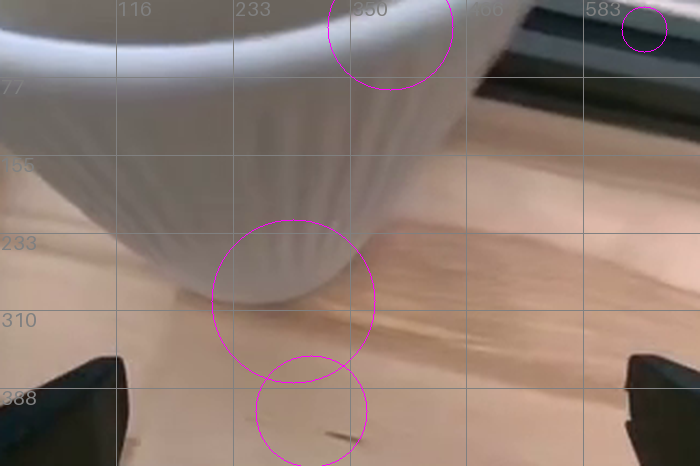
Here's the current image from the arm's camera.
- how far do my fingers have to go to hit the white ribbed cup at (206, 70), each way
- 1.9 cm to the left, 5.1 cm up, 3.9 cm back
